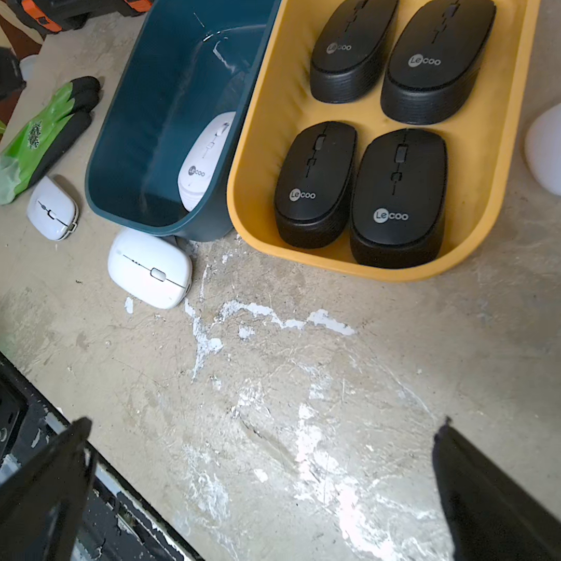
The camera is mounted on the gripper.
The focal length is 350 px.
Query: Should a rope on the blue storage box located at [189, 77] be pulled leftwards to centre it in the frame?
Result: no
Query: Which image half, right or left, should the arm drop a lid in so it is on the other side from the glossy white mouse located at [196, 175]?
Result: right
Query: After turning this image 90 degrees to the right, is the blue storage box located at [189, 77] in the top or bottom half?
Result: top
